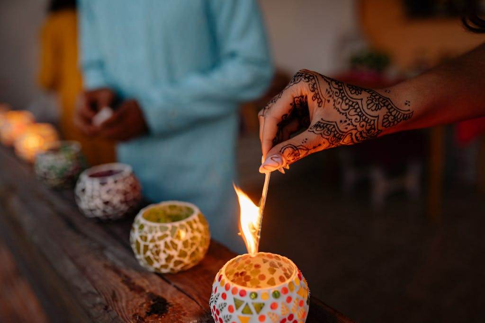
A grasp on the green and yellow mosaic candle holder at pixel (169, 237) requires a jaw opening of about 9.4 cm.
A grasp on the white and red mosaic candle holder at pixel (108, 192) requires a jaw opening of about 9.3 cm.
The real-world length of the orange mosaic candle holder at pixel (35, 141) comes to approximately 9.2 cm.
